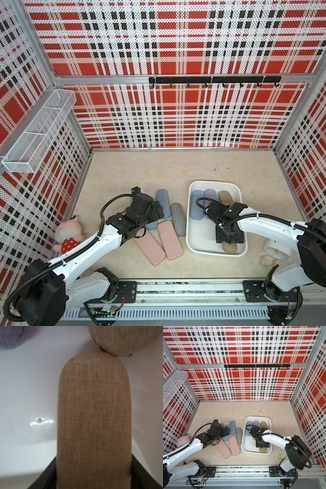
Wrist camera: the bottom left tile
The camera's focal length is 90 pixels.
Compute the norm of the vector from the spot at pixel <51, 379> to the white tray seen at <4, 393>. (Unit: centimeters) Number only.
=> 4.6
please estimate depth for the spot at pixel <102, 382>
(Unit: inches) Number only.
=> 2.5
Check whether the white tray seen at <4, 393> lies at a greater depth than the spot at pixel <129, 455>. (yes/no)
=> yes
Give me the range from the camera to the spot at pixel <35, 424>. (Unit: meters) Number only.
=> 0.111
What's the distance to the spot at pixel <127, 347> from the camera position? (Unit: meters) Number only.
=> 0.061
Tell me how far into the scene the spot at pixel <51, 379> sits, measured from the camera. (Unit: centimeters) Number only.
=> 9.6
